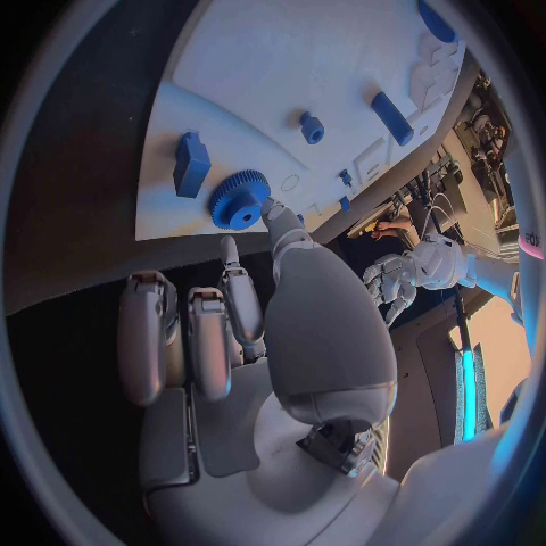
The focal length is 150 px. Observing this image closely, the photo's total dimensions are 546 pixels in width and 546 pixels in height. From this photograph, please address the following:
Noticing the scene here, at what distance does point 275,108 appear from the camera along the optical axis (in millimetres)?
67

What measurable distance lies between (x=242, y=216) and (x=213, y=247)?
0.359 feet

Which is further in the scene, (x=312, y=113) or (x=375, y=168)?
(x=375, y=168)

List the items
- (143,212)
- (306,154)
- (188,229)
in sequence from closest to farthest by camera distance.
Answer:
(143,212), (306,154), (188,229)

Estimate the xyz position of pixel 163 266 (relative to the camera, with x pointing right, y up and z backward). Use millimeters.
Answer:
(-145, 7, -181)

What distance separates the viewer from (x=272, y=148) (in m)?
0.108

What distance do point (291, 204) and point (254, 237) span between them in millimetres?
92

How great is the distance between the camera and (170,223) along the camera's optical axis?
0.122 metres

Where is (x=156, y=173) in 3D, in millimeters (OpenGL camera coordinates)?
(-73, 52, -76)

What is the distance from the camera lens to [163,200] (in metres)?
0.097

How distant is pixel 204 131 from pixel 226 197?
0.048m

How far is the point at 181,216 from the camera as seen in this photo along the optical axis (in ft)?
0.406

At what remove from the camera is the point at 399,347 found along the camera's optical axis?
1.678m

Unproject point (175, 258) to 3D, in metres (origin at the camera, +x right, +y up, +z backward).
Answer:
(-0.125, 0.015, -0.184)

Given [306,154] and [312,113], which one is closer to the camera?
[312,113]

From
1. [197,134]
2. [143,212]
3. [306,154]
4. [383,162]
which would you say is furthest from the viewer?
[383,162]

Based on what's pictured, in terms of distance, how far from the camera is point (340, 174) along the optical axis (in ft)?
0.628

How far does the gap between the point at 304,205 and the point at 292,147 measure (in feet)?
0.451

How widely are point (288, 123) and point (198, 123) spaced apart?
0.054m

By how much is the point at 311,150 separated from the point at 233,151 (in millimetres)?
67

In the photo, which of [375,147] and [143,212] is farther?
[375,147]

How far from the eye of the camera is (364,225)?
1.507m

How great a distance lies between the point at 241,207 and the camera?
0.399 ft
